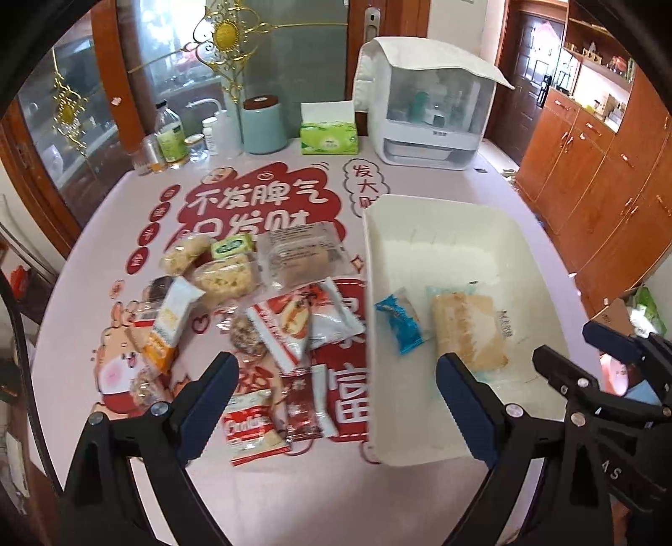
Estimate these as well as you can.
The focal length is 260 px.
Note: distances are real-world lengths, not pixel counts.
The distance of point (285, 350) from point (277, 91) is about 62.9 centimeters.
Measured from the camera, point (277, 91) is 51.7 centimeters away.
Point (147, 376) has a depth from the camera of 23.0 centimeters.
The distance separating point (147, 376) and point (529, 254) is roughly 51.5 centimeters.
The nearer to the camera, of point (285, 350) and point (386, 146), is point (285, 350).
Of point (170, 211) and point (225, 108), the one nearer the lens is point (170, 211).
From where the picture was taken, point (529, 254) is about 28.2 centimeters away.
